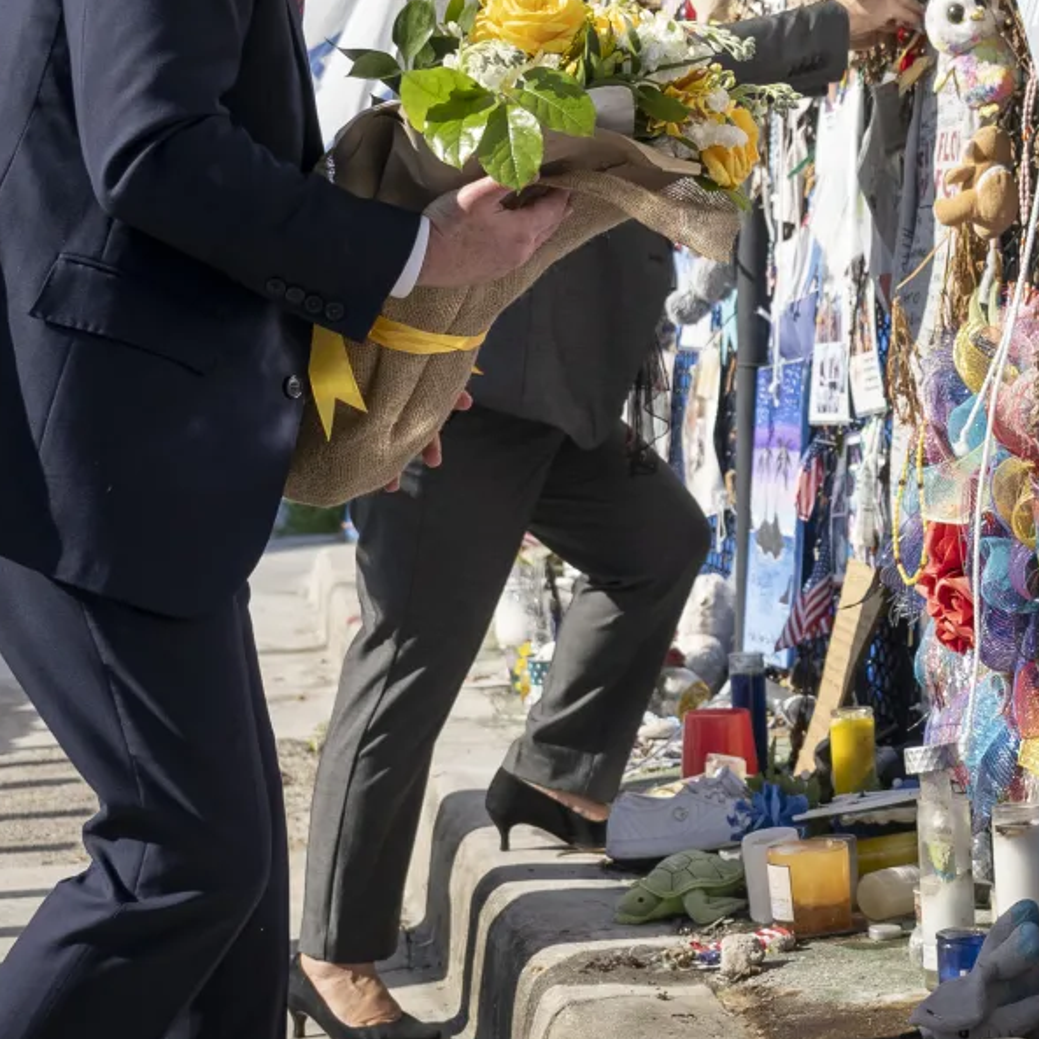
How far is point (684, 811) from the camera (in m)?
4.352
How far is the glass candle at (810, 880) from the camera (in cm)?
383.4
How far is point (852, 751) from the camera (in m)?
4.395
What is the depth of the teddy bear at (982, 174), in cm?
404.3
